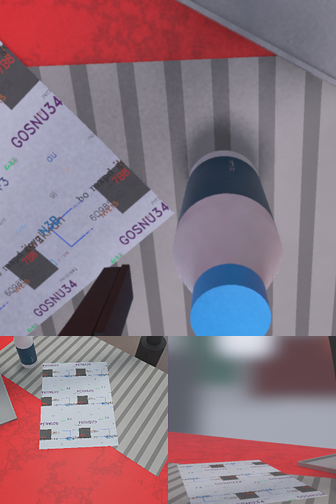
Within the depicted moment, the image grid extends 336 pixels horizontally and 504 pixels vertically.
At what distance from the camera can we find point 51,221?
11.05 inches

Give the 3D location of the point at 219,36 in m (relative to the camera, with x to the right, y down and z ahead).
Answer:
(0.034, -0.087, 0.221)

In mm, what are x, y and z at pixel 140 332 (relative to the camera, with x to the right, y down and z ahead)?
(-23, 146, 306)

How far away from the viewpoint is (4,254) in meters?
0.30

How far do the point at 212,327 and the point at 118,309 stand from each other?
63mm

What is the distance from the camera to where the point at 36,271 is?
29.8cm

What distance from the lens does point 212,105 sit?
234 mm

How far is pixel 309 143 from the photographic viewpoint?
9.16 inches

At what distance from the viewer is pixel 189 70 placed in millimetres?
229

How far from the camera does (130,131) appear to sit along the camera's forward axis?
0.25m

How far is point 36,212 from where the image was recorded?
28.0cm

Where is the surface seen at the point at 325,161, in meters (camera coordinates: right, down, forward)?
(0.115, -0.005, 0.235)

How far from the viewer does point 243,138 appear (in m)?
0.24
